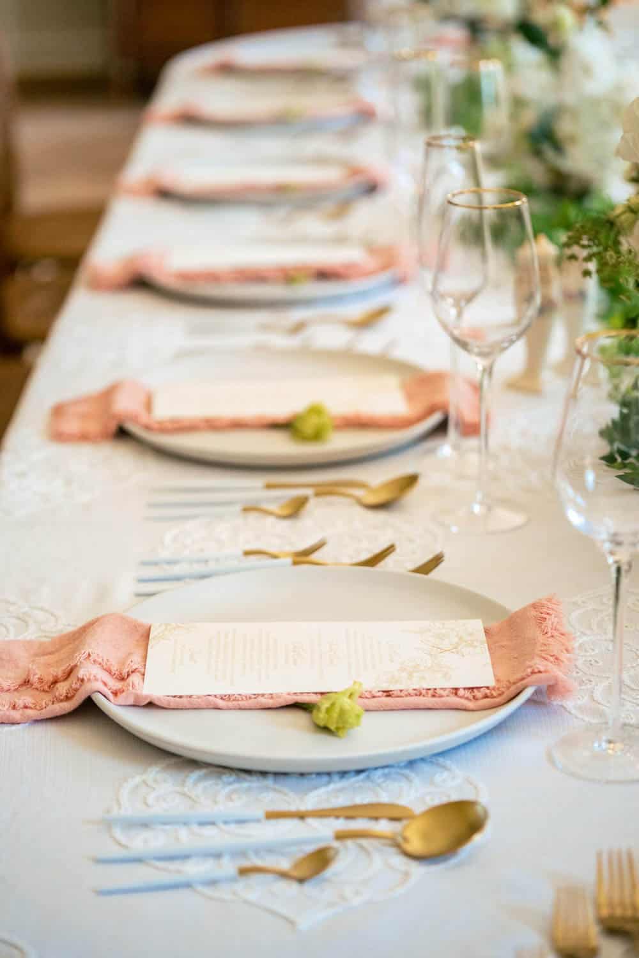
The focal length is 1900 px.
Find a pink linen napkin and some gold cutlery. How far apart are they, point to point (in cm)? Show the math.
Pink linen napkin: pixel (138, 413), depth ≈ 157.7 cm
Gold cutlery: pixel (408, 840), depth ≈ 104.3 cm
Difference across the image ≈ 32.3 cm
Depth difference = 157.7 - 104.3 = 53.4 cm
Distance = √(difference across the image² + depth difference²) = √(32.3² + 53.4²) = 62.4 cm
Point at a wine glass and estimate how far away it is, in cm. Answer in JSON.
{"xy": [485, 313], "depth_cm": 140.3}
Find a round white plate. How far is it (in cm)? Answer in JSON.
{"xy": [292, 724], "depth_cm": 112.6}
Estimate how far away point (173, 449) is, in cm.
152.2
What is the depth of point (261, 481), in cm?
149.1
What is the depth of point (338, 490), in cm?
146.7
